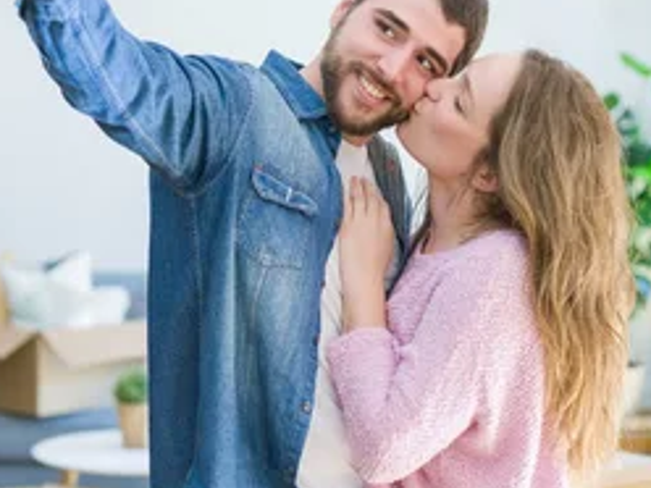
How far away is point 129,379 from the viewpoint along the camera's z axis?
550 centimetres

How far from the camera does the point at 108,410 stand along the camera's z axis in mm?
6360

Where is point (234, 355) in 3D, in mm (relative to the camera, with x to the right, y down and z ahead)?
(-87, 107, 2050)

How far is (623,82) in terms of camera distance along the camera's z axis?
6899 millimetres

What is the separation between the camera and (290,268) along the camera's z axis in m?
2.07

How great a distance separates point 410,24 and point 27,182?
4956 millimetres

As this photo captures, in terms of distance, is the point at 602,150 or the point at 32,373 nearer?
the point at 602,150

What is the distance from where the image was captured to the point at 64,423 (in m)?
6.27

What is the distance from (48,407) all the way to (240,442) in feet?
14.0

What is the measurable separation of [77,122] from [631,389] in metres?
2.00

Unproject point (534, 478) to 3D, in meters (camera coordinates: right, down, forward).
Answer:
(0.21, 0.24, 2.16)

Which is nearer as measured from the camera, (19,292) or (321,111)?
(321,111)

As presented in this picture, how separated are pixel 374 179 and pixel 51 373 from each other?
4127 millimetres

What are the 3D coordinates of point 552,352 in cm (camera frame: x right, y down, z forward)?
(22, 11, 209)

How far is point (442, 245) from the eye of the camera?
2.20 meters

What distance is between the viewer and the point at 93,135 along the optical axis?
22.8 feet

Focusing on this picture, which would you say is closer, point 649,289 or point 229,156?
point 229,156

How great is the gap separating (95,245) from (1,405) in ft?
2.74

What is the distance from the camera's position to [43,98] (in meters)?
6.95

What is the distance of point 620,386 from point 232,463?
414mm

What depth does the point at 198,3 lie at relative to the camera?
690cm
